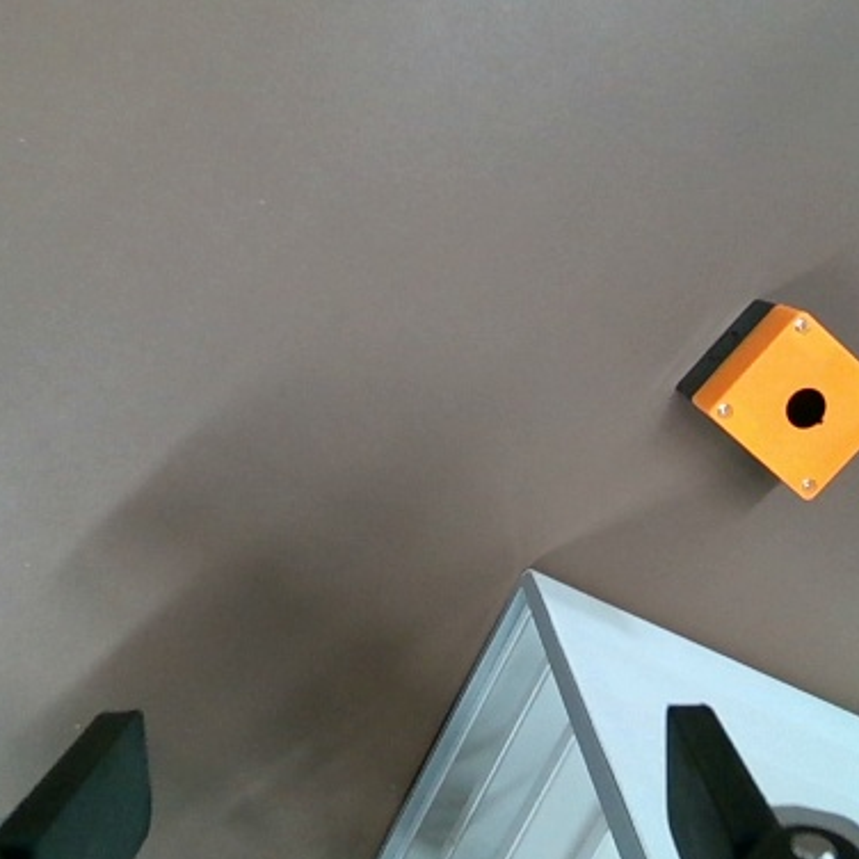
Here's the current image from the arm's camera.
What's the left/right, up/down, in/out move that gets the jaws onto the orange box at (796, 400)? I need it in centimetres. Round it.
That's 19 cm to the right, 3 cm up and 31 cm forward.
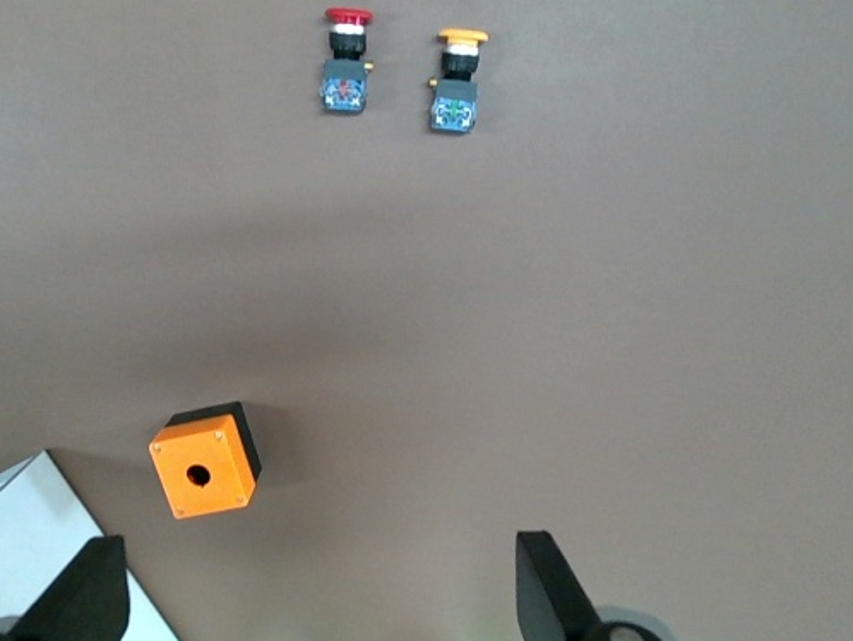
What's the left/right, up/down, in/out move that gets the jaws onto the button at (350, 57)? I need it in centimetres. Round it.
That's 0 cm to the right, 21 cm up and 39 cm forward.
